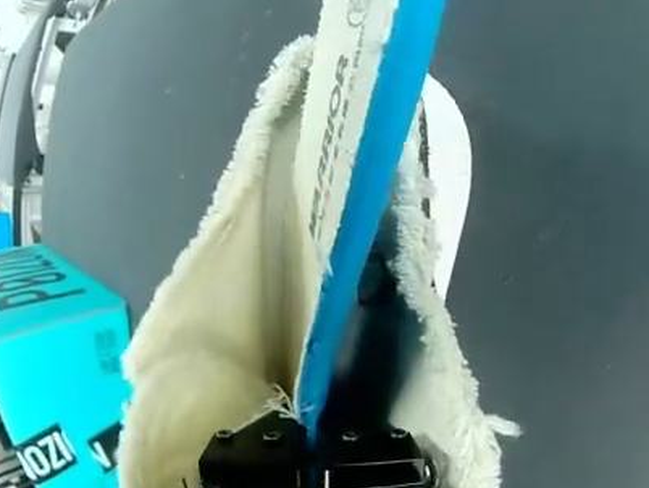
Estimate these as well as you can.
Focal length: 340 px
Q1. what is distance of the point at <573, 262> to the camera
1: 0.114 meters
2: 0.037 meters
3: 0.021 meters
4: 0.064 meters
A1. 1

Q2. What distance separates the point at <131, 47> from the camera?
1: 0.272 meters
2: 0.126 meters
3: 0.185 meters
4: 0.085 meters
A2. 1

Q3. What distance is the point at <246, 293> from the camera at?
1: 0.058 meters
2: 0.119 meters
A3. 2

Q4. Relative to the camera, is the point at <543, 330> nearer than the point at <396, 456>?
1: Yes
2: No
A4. 2

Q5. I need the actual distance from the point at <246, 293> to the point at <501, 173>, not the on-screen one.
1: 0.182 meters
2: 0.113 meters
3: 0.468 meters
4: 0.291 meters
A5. 2

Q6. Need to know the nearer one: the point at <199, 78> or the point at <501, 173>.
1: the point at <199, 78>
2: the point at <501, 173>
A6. 2

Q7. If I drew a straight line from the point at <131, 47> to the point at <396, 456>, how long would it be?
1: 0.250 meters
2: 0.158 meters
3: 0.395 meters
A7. 3

